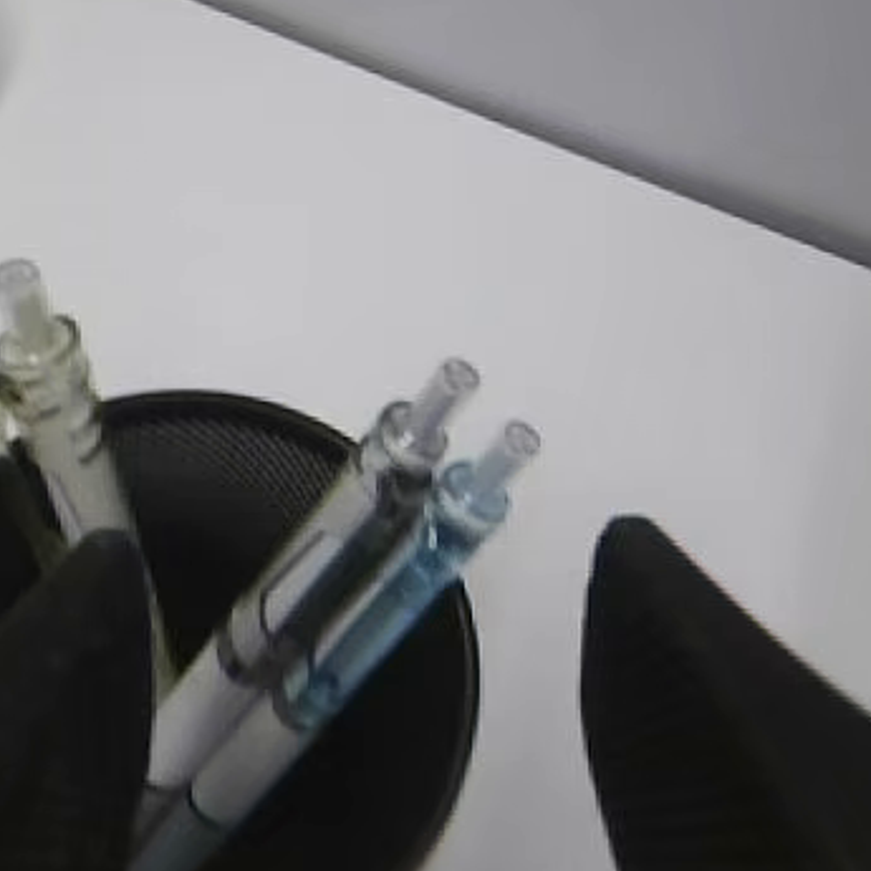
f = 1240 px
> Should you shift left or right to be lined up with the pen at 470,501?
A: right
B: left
A
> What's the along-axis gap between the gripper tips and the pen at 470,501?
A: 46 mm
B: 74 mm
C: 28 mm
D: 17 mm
A
